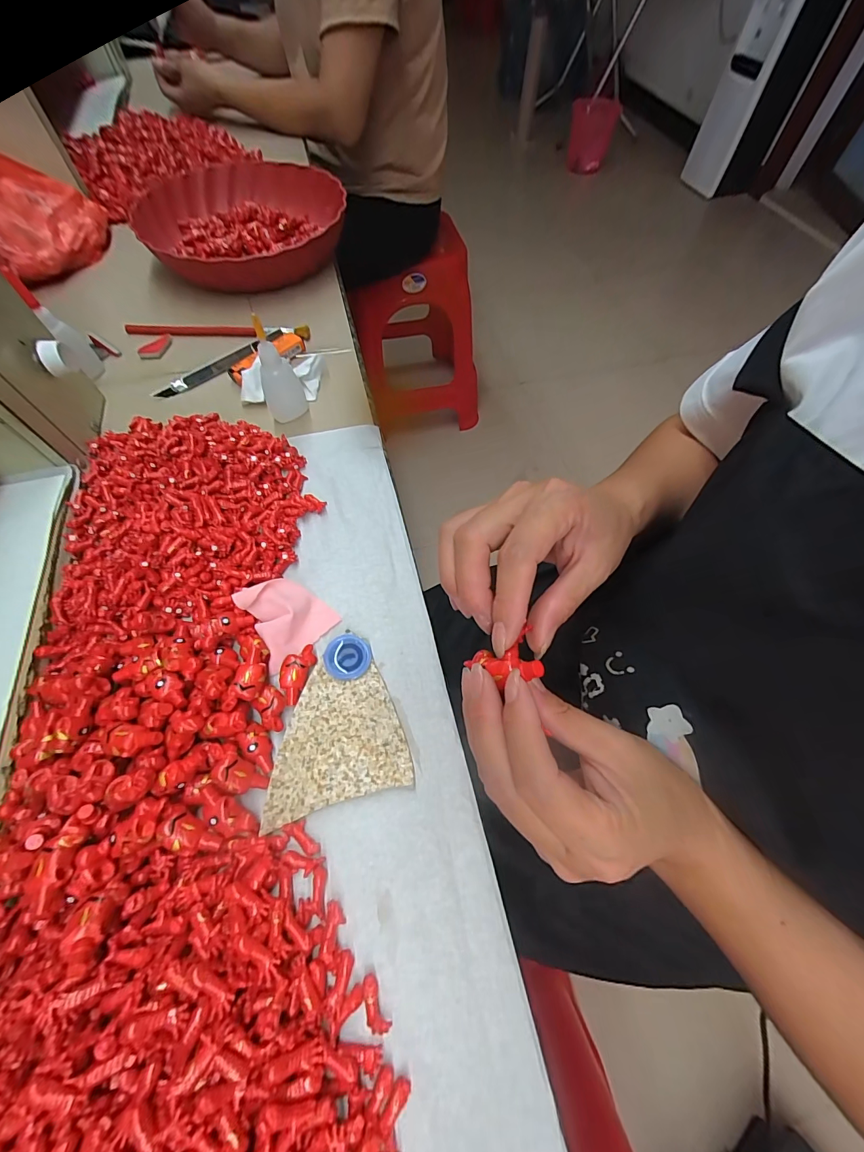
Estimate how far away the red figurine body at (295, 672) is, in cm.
25.7
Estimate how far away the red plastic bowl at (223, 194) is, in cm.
48.2
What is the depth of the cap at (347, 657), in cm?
26.4
